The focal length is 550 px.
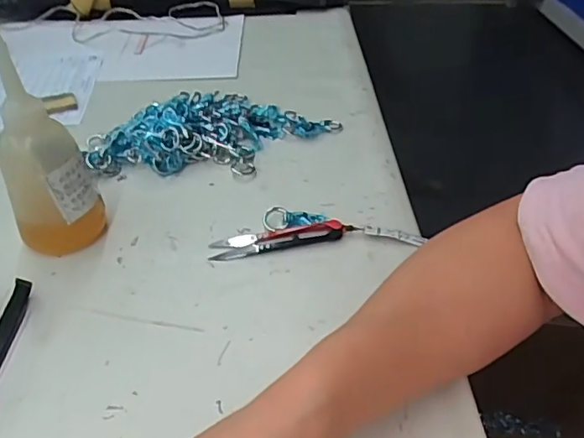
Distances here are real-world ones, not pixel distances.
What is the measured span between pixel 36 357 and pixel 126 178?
204mm

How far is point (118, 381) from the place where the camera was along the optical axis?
343 millimetres

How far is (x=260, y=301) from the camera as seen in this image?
1.280ft

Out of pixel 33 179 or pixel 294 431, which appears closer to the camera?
pixel 294 431

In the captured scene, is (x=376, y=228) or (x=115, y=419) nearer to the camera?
(x=115, y=419)

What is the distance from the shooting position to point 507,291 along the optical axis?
1.025 feet

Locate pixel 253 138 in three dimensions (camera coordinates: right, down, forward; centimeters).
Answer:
(-3.9, -8.1, 55.3)

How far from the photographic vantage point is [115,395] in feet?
1.100

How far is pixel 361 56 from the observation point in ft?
2.342

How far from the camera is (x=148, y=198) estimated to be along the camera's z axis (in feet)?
1.617

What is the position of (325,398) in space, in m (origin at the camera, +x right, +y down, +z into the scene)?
(0.015, 0.082, 0.249)

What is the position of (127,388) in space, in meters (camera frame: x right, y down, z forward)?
(-0.102, 0.105, 0.338)

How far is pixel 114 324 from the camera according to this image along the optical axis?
1.239ft

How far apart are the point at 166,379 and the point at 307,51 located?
0.532m

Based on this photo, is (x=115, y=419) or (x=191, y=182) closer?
(x=115, y=419)

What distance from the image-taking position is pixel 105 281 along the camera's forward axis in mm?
413

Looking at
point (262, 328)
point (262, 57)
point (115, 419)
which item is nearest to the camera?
point (115, 419)

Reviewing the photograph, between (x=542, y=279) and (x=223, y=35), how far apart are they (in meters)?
0.614

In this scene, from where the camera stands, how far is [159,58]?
29.42 inches

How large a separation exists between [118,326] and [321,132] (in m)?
0.290

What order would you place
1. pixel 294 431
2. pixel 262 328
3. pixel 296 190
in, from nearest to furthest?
pixel 294 431 → pixel 262 328 → pixel 296 190

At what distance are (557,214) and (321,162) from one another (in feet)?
0.829

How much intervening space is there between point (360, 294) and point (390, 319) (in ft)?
0.317
